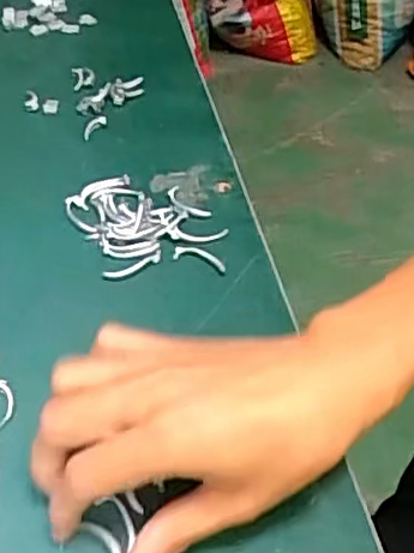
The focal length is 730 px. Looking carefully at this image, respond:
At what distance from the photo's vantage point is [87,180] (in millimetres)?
423

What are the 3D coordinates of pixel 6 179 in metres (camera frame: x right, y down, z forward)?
(-0.116, -0.057, 0.427)

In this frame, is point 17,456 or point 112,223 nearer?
point 17,456

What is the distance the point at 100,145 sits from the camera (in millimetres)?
441

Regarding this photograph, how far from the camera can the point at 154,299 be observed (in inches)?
14.62

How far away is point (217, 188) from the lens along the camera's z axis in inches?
16.69

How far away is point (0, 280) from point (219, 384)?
0.159 m

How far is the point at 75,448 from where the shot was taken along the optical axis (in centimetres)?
28.2

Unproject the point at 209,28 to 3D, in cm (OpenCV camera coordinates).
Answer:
(0.6, -60.8, 175.1)

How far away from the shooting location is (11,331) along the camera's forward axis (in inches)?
14.12

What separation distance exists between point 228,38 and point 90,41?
4.431 ft

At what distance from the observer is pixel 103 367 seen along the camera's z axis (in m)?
0.292

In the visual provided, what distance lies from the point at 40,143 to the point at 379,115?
1.369 m

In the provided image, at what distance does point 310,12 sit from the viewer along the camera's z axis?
1.779m

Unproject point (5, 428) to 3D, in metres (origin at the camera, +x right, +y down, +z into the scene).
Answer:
(-0.087, 0.066, 0.326)

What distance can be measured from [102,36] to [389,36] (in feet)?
4.765

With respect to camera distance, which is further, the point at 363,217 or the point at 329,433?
the point at 363,217

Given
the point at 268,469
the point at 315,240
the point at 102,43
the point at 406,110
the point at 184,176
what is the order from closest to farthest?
the point at 268,469
the point at 184,176
the point at 102,43
the point at 315,240
the point at 406,110

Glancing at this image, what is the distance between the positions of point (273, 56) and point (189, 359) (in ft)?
5.413

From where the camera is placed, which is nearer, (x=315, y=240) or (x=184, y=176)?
(x=184, y=176)

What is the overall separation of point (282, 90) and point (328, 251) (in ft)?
1.688

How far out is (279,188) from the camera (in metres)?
1.491

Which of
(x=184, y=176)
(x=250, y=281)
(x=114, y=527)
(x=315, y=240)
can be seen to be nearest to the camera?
(x=114, y=527)
